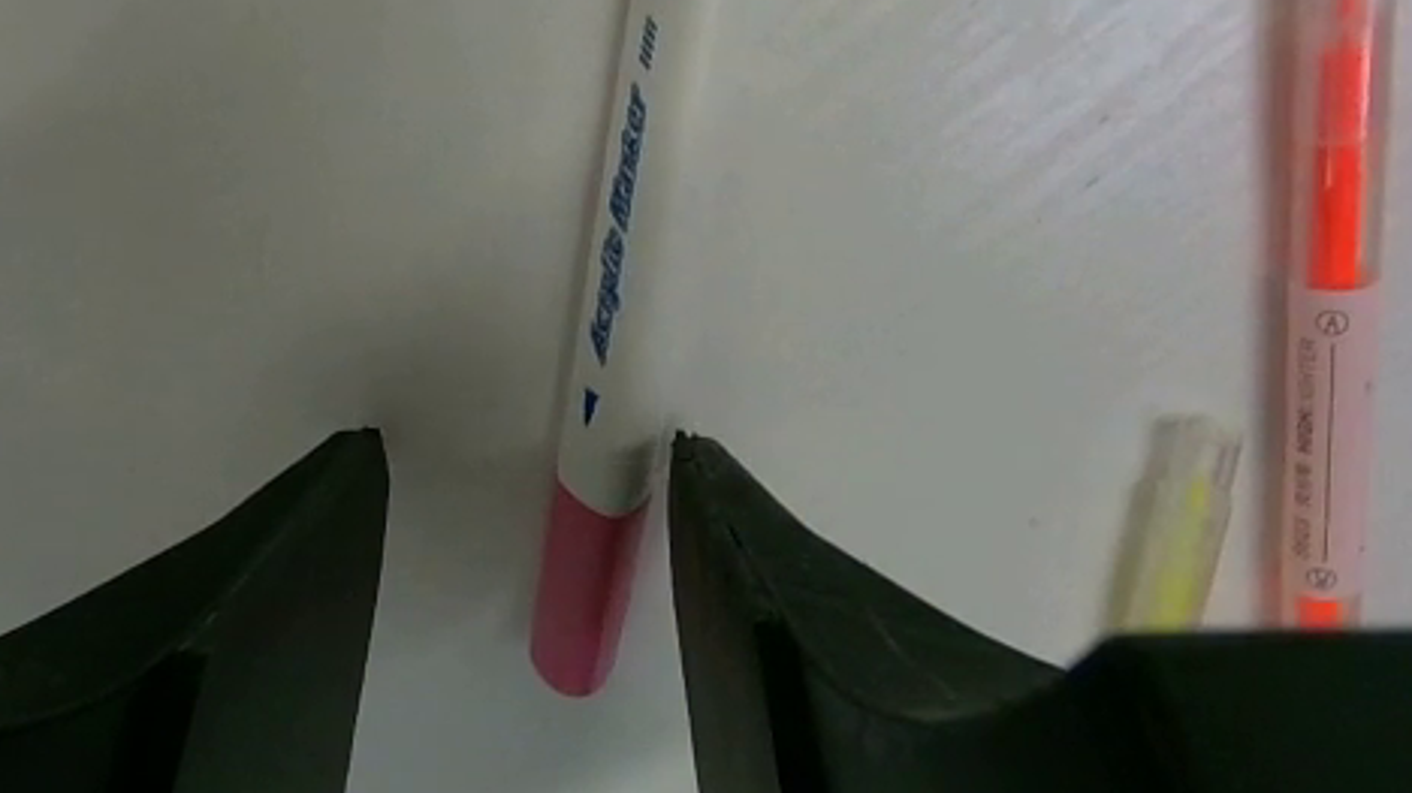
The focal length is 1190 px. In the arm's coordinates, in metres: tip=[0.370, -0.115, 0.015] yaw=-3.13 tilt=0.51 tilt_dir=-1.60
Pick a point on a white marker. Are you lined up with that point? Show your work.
White marker: pixel (635, 167)
Where the gripper would land: (517, 438)
Error right in the picture ≈ 0.014 m
Error up in the picture ≈ 0.037 m
Picture right, in the arm's axes = (cos(yaw), sin(yaw)) = (cos(-3.13), sin(-3.13)) = (-1.000, -0.012)
Picture up, in the arm's axes = (-sin(yaw), cos(yaw)) = (0.012, -1.000)
Move = error right × picture right + error up × picture up = 0.014 × (-1.000, -0.012) + 0.037 × (0.012, -1.000) = (-0.014, -0.037) m
Goal = tip + move = (0.370, -0.115) + (-0.014, -0.037) = (0.356, -0.152) m
Distance to move = √((-0.014)² + (-0.037)²) = 0.040 m
Lined up (within 0.02 m)? 0.040 ≥ 0.02, so no
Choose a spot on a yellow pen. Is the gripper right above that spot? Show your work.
Yellow pen: pixel (1169, 523)
Where the gripper would land: (517, 438)
Error right in the picture ≈ 0.092 m
Error up in the picture ≈ -0.017 m
Picture right, in the arm's axes = (cos(yaw), sin(yaw)) = (cos(-3.13), sin(-3.13)) = (-1.000, -0.012)
Picture up, in the arm's axes = (-sin(yaw), cos(yaw)) = (0.012, -1.000)
Move = error right × picture right + error up × picture up = 0.092 × (-1.000, -0.012) + (-0.017) × (0.012, -1.000) = (-0.092, 0.016) m
Goal = tip + move = (0.370, -0.115) + (-0.092, 0.016) = (0.278, -0.099) m
Distance to move = √((-0.092)² + 0.016²) = 0.093 m
Lined up (within 0.02 m)? 0.093 ≥ 0.02, so no
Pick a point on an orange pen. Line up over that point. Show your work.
Orange pen: pixel (1329, 224)
Where the gripper would land: (517, 438)
Error right in the picture ≈ 0.101 m
Error up in the picture ≈ 0.028 m
Picture right, in the arm's axes = (cos(yaw), sin(yaw)) = (cos(-3.13), sin(-3.13)) = (-1.000, -0.012)
Picture up, in the arm's axes = (-sin(yaw), cos(yaw)) = (0.012, -1.000)
Move = error right × picture right + error up × picture up = 0.101 × (-1.000, -0.012) + 0.028 × (0.012, -1.000) = (-0.101, -0.029) m
Goal = tip + move = (0.370, -0.115) + (-0.101, -0.029) = (0.269, -0.144) m
Distance to move = √((-0.101)² + (-0.029)²) = 0.105 m
Lined up to begin with (within 0.02 m)? 0.105 ≥ 0.02, so no
